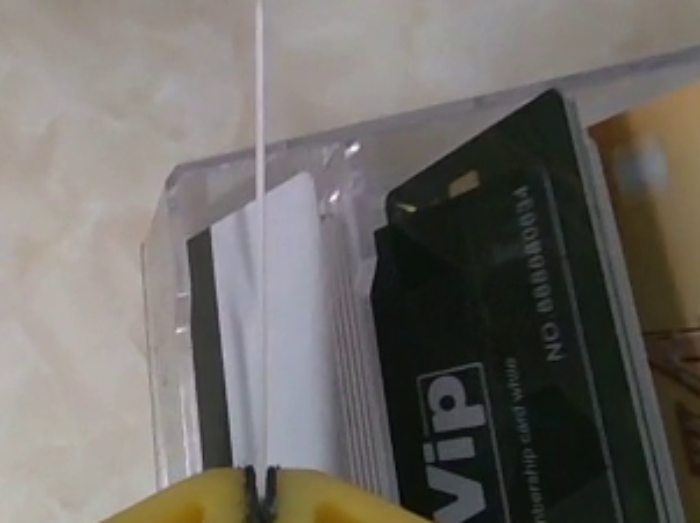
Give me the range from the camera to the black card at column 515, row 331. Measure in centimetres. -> about 14.5 centimetres
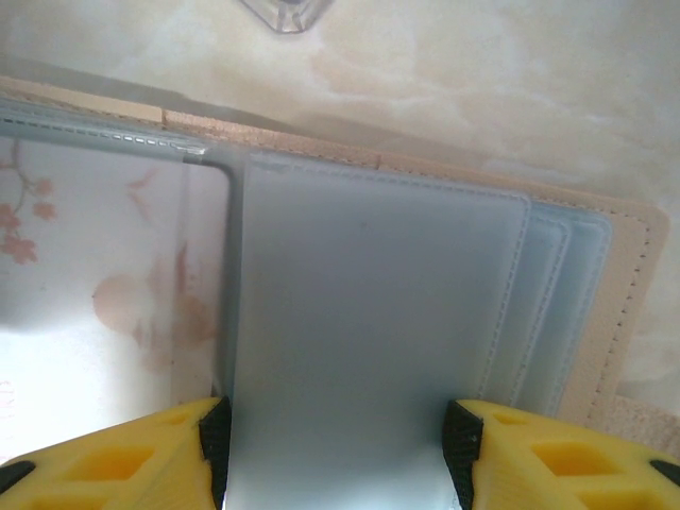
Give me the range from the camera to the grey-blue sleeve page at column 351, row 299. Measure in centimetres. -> about 8.1 centimetres
